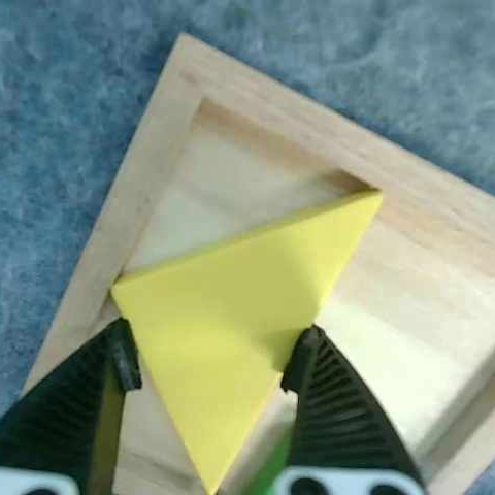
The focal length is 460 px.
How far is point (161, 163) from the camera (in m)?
0.105
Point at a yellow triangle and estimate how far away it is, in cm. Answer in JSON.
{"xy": [241, 309], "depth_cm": 11.0}
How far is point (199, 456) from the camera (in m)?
0.133
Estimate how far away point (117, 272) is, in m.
0.114
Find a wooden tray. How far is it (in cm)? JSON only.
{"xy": [154, 144], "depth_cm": 10.3}
